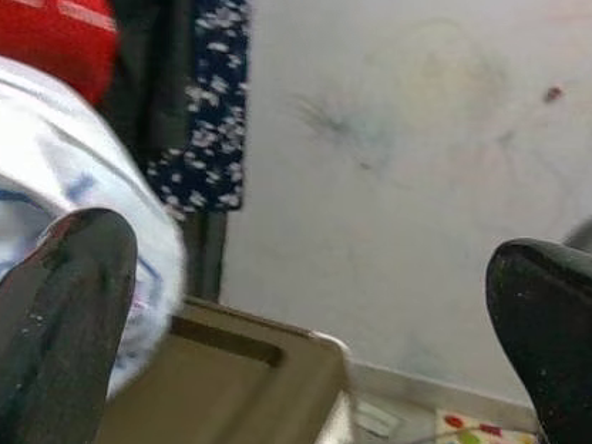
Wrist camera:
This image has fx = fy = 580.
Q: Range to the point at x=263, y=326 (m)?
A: approximately 0.421 m
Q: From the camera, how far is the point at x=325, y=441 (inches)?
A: approximately 14.2 in
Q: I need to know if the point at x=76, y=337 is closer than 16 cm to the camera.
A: yes
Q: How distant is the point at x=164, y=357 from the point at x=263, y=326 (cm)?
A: approximately 7.6 cm
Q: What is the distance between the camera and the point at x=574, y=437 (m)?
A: approximately 0.080 m
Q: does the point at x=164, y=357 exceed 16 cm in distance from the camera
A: yes
